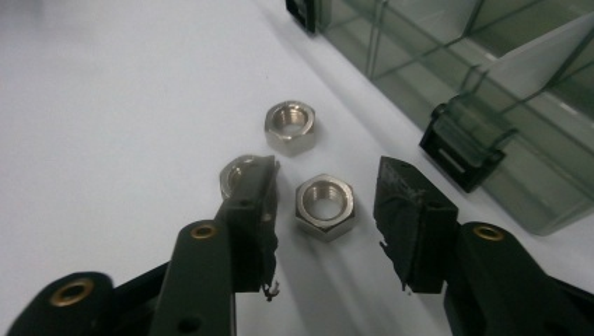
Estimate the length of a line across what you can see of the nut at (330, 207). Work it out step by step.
True size ≈ 1.8 cm
Opposite edges: (296, 207), (353, 207)
Size in pixels = 353 - 296 = 57 px
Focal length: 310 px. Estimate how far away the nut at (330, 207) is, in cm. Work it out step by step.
Distance from the camera = focal length × true size / size in pixels = 310 × 1.8 / 57 = 9.8 cm
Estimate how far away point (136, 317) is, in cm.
6.1
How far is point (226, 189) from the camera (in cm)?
10.0
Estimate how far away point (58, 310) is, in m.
0.05
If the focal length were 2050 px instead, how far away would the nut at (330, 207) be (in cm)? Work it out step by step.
Distance from the camera = focal length × true size / size in pixels = 2050 × 1.8 / 57 = 64.7 cm
